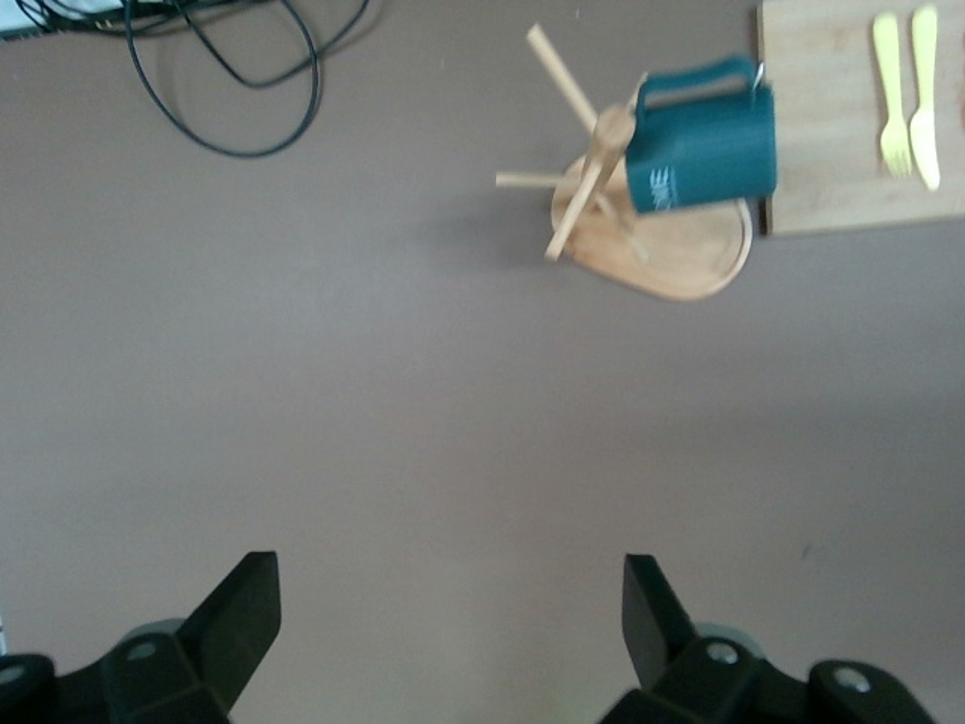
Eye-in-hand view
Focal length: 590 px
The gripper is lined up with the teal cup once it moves 15.5 cm to the right and 18.9 cm up.
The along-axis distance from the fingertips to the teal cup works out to 24.7 cm.
